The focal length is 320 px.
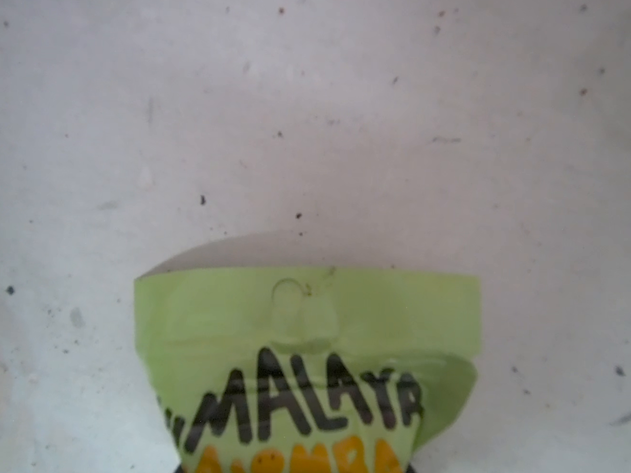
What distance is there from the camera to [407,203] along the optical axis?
0.294 ft

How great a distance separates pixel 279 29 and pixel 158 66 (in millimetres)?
32

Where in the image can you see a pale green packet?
(305, 322)

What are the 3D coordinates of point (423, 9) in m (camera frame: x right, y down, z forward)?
(0.026, -0.052, 0.086)

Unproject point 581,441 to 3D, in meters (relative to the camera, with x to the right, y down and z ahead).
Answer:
(0.080, 0.058, 0.099)

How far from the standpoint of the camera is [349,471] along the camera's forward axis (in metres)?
0.061

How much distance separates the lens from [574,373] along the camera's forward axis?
0.097 metres

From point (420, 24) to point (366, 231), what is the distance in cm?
5.0

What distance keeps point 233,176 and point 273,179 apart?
11 mm

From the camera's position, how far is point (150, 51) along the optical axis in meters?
0.082

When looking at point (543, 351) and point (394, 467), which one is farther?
point (543, 351)

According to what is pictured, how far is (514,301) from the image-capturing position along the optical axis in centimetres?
9.4

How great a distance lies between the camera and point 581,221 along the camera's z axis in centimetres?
9.3

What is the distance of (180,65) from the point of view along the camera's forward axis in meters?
0.083

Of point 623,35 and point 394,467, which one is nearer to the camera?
point 394,467

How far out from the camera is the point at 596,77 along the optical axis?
0.090 m

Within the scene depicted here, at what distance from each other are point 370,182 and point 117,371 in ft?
0.289

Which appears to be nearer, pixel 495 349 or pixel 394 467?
pixel 394 467
